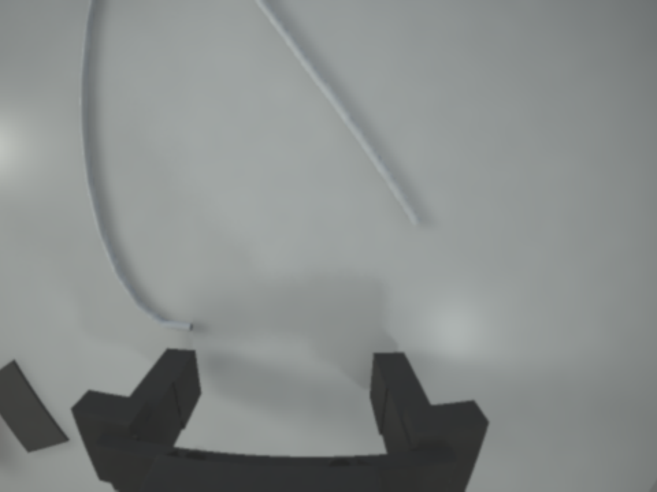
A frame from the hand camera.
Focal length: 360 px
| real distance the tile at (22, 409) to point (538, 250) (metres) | 0.286 |
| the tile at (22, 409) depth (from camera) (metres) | 0.142 |
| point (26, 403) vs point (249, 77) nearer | point (249, 77) |
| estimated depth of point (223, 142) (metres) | 0.122 |
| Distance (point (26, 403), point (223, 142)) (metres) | 0.192 |
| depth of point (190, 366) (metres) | 0.121 |
